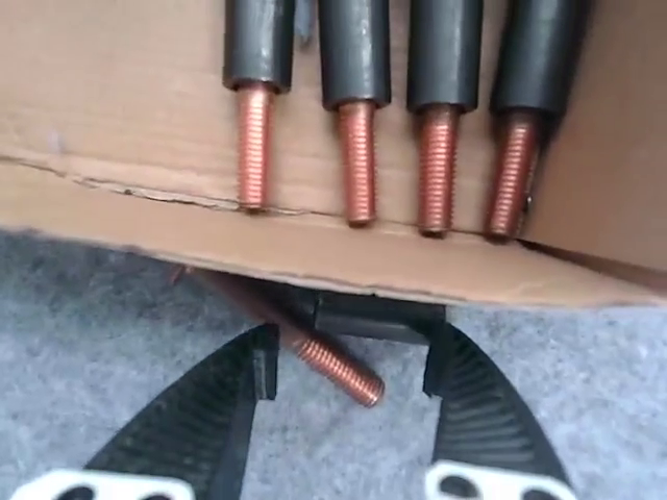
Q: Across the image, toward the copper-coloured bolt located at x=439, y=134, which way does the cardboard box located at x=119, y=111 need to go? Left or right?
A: Right
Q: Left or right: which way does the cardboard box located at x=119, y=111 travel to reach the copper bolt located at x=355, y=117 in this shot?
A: Right
